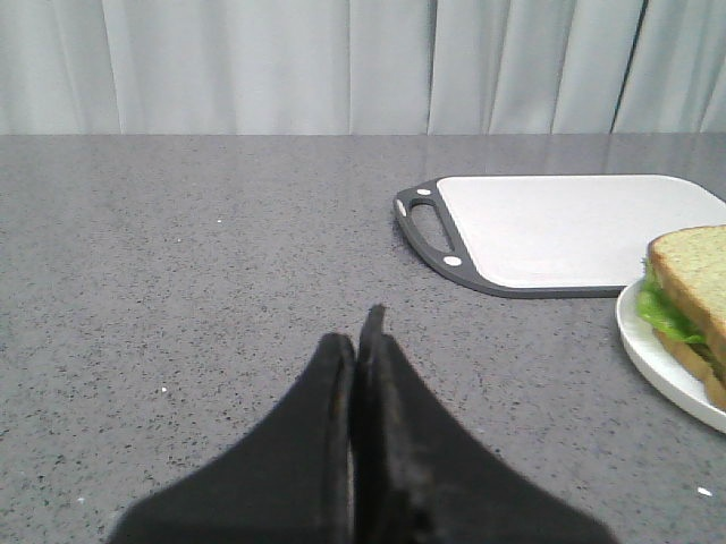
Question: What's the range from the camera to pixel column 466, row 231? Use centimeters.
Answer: About 53.2 centimeters.

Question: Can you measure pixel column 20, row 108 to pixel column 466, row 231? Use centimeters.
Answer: About 62.3 centimeters.

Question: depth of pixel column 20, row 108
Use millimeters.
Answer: About 751 millimeters.

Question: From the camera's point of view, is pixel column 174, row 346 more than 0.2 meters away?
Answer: Yes.

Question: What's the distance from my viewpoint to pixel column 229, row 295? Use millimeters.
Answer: About 439 millimeters.

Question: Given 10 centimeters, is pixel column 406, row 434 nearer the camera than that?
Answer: Yes.

